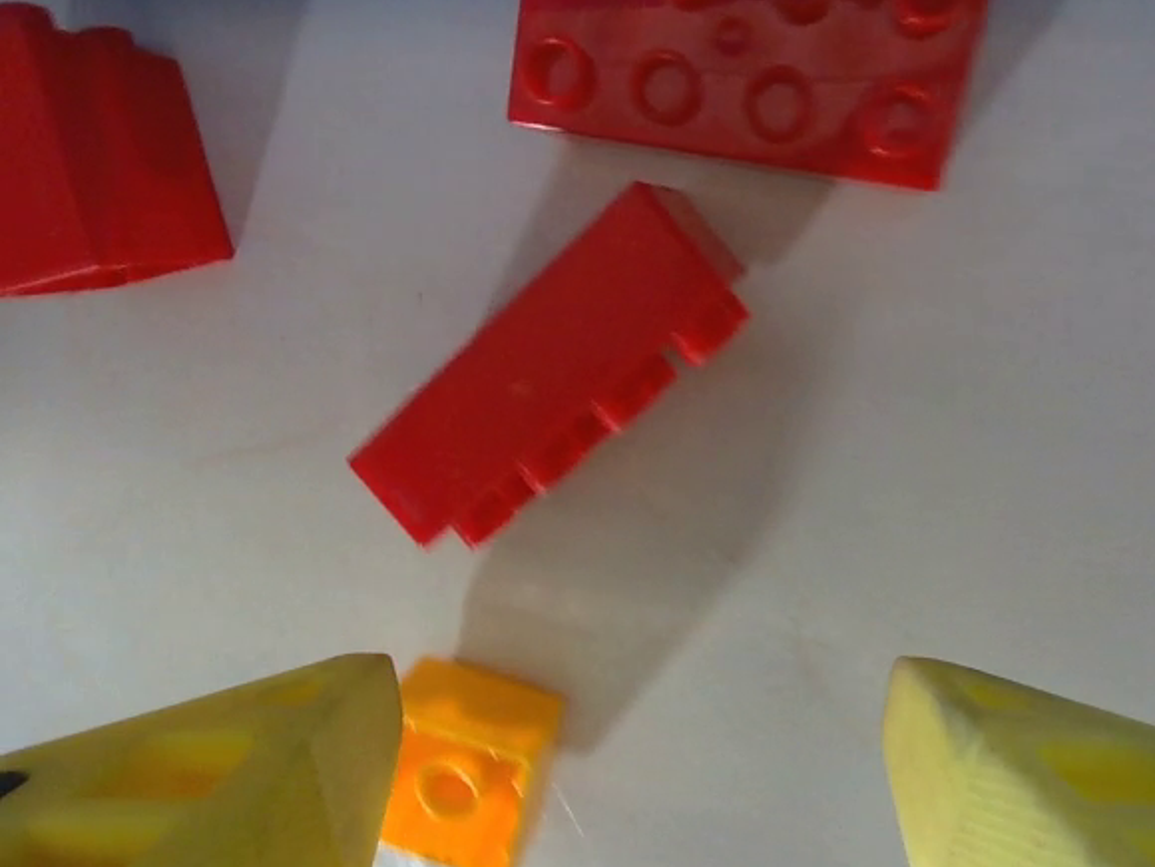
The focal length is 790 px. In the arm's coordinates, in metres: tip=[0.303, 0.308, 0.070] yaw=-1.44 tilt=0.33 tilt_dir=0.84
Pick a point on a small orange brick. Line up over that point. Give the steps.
Small orange brick: at (468, 762)
Spot straight below the gripper: (708, 535)
Error right in the image ≈ -0.042 m
Error up in the image ≈ -0.042 m
Image right, in the arm's axes = (cos(yaw), sin(yaw)) = (cos(-1.44), sin(-1.44)) = (0.130, -0.991)
Image up, in the arm's axes = (-sin(yaw), cos(yaw)) = (0.991, 0.130)
Move = error right · image right + error up · image up = -0.042 · (0.130, -0.991) + (-0.042) · (0.991, 0.130) = (-0.047, 0.036) m
Target = tip + move = (0.303, 0.308) + (-0.047, 0.036) = (0.256, 0.344) m
Distance to move = √((-0.047)² + 0.036²) = 0.059 m
Lined up before the move (within 0.02 m)? 0.059 ≥ 0.02, so no
